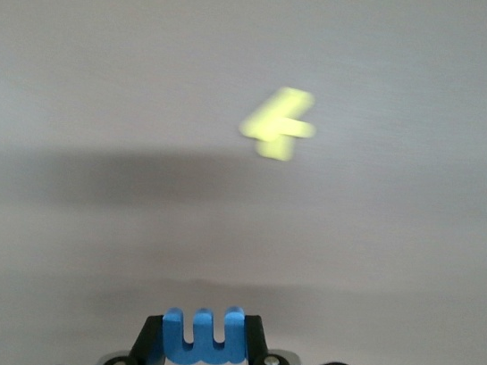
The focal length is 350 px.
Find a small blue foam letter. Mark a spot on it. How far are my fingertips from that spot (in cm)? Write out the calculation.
Where the fingertips would meet: at (203, 334), depth ≈ 16.4 cm
Small blue foam letter: at (204, 335), depth ≈ 14.6 cm
Forward = object depth - fingertip depth = 14.6 - 16.4 = -1.8 cm
Right of the fingertips ≈ 0.1 cm
Down from the fingertips ≈ -0.6 cm
Straight-line distance = √(forward² + right² + down²) = √((-1.8)² + 0.1² + (-0.6)²) = 1.9 cm
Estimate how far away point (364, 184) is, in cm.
19.0
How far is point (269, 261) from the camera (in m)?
0.199
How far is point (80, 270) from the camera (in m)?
0.203
